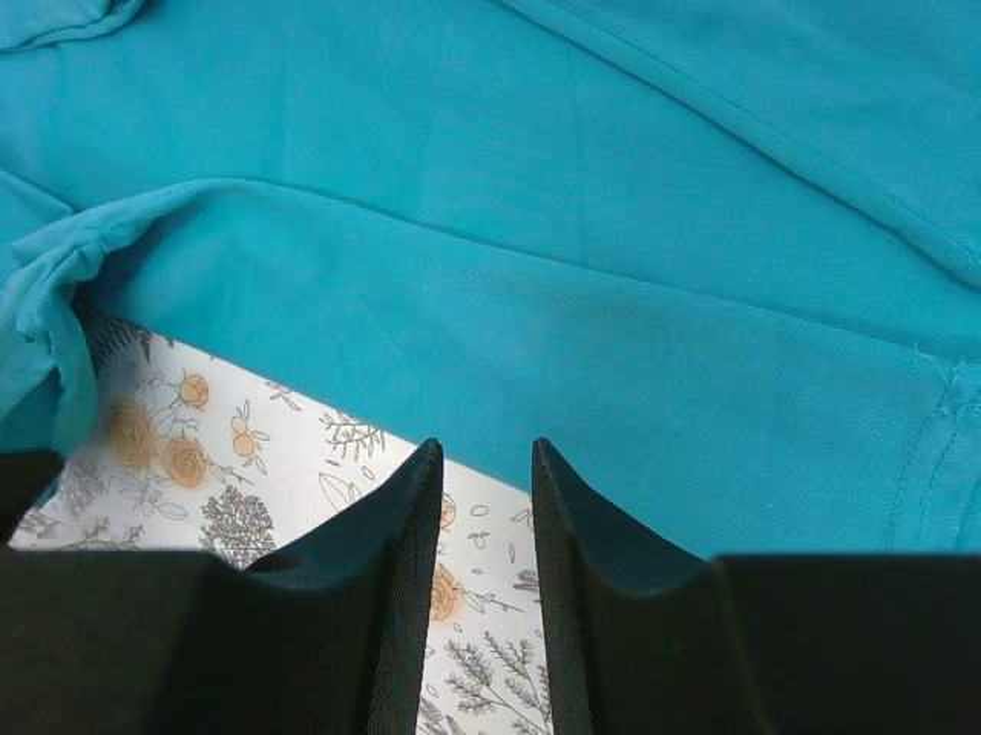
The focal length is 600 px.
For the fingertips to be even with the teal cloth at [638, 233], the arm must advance 9.4 cm.
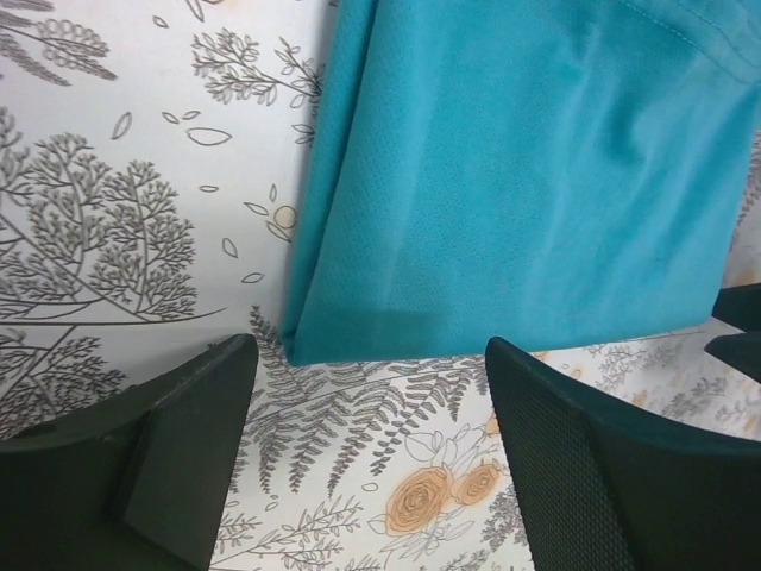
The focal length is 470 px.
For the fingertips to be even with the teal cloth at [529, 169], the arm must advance 6.4 cm.
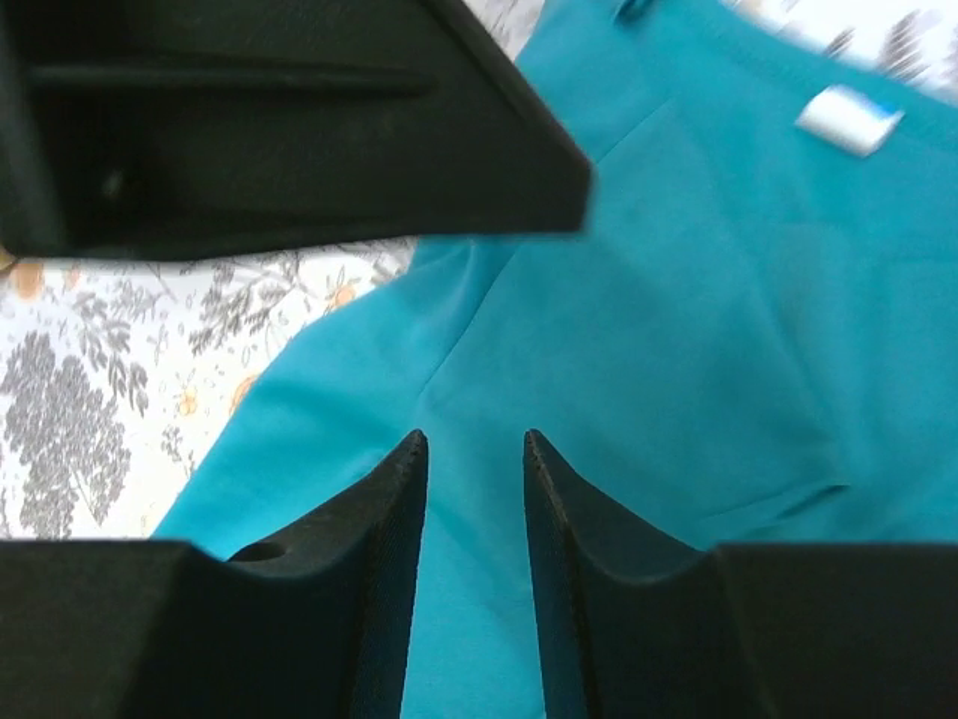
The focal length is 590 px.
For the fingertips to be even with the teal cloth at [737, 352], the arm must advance 4.4 cm.
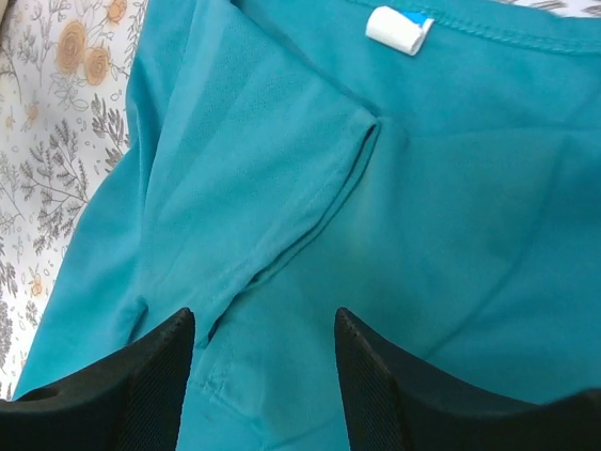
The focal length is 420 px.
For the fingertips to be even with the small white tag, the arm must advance 9.4 cm.
